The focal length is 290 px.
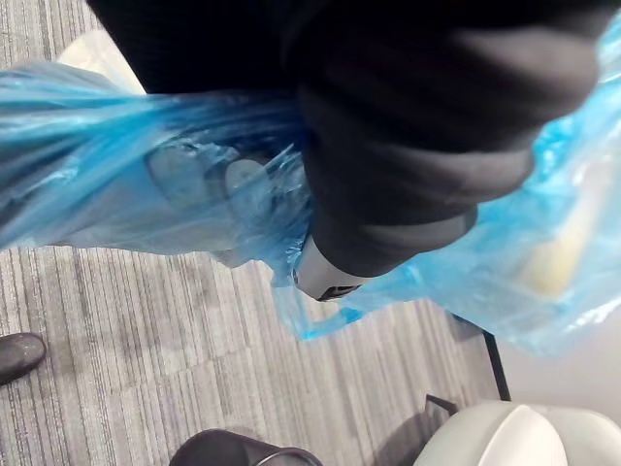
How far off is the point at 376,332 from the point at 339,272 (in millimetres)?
992

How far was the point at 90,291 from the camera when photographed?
1.706 ft

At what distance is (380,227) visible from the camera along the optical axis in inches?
2.72

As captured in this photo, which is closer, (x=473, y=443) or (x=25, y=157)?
(x=25, y=157)

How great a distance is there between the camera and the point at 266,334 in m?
0.732

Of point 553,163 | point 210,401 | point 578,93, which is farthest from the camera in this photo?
point 210,401

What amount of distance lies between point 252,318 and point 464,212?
70.2 centimetres

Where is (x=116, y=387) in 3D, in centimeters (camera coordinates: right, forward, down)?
(-35.6, 51.9, 25.9)

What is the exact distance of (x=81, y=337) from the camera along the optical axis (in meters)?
0.501

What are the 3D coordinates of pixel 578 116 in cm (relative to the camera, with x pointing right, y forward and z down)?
(10.9, 12.1, -5.2)

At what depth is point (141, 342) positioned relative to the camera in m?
0.554

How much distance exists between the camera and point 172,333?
59.0 cm

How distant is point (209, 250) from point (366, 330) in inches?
36.27

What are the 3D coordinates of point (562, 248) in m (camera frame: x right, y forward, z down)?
(0.113, 0.135, 0.003)

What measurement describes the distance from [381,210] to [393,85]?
2.5 centimetres

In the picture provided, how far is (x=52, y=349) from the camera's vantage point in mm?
475

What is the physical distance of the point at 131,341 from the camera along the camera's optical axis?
544mm

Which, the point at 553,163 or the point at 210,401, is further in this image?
the point at 210,401

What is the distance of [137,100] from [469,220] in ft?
0.316

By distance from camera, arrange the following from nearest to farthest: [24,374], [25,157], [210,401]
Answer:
[25,157], [24,374], [210,401]

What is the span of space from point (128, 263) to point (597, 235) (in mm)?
655

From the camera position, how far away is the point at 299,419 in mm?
747

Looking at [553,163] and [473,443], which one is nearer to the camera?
[553,163]
